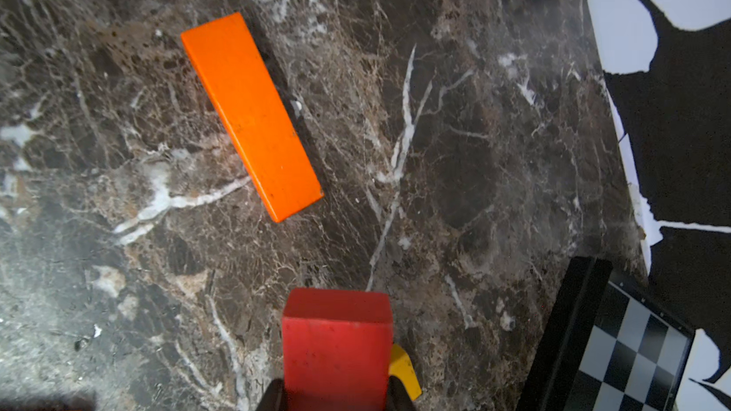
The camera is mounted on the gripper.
The slanted orange block located at 221,46 is approximately 2.9 cm in width.
Straight-line distance, the black-and-grey checkered board located at 628,375 to the slanted orange block located at 221,46: 35.5 cm.
Between the black-and-grey checkered board and the slanted orange block located at 221,46, the lens is nearest to the slanted orange block.
